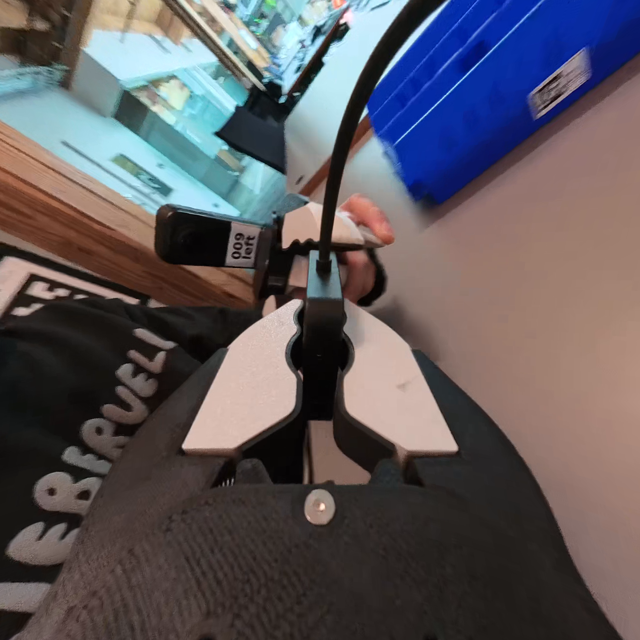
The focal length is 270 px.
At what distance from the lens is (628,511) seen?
137 mm

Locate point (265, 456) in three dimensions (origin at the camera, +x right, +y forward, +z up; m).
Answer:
(-0.014, 0.069, -0.035)

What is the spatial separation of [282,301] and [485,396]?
0.17 meters

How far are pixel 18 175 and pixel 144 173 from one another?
14.650 ft

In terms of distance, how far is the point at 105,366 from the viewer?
1.056 feet

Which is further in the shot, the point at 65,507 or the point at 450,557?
the point at 65,507

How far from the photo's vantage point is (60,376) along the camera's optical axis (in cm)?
29.2

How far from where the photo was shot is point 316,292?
0.10 meters

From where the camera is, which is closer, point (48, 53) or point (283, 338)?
point (283, 338)

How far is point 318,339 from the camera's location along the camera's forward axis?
94 millimetres

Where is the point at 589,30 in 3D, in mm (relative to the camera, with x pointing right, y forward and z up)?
(221, 220, 238)

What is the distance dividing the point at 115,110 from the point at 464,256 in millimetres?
6103

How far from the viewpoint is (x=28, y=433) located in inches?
9.90

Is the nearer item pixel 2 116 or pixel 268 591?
pixel 268 591

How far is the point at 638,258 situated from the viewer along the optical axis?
0.18m

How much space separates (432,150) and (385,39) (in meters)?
0.27

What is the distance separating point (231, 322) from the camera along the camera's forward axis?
0.44m
